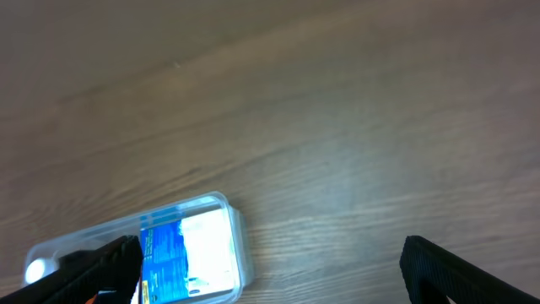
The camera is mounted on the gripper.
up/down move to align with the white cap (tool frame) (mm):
down: 224
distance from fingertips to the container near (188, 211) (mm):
340
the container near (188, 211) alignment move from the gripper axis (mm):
left: 120 / down: 181
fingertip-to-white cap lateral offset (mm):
left: 305
